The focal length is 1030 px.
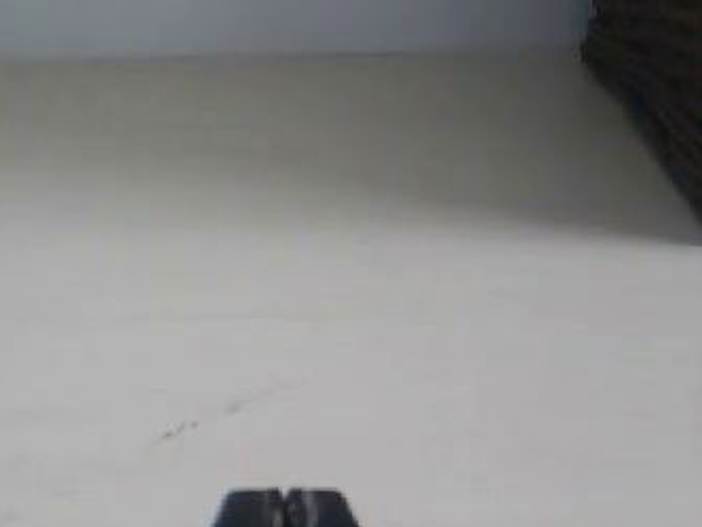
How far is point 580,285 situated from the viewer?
461 mm

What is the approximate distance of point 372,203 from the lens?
51.6 centimetres

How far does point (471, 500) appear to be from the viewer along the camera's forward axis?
0.352 meters

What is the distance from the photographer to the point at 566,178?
544 mm

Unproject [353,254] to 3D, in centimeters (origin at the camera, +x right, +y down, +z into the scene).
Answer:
(0.1, -0.4, 47.7)

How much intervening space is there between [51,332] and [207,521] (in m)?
0.124

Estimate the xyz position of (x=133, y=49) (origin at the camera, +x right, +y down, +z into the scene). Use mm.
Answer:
(-139, -137, 660)

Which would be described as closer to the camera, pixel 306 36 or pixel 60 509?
pixel 60 509

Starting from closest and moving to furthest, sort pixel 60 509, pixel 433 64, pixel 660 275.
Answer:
pixel 60 509, pixel 660 275, pixel 433 64

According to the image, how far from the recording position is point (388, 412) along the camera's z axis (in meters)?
0.386

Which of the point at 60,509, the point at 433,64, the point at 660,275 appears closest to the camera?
the point at 60,509

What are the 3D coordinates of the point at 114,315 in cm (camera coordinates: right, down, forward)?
(-9.9, 2.2, 43.1)

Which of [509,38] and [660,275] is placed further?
[509,38]

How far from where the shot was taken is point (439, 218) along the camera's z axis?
0.507 metres

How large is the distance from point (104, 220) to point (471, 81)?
261 millimetres

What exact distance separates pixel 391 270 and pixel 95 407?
0.150m

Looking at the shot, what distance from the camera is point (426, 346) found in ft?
1.381

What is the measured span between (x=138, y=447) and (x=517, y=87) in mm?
367

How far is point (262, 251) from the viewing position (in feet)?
1.561

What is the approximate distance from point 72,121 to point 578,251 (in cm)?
28.9

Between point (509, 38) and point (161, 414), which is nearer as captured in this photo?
point (161, 414)

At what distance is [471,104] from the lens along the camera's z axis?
617mm

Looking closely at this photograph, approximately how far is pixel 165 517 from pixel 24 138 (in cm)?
29.5
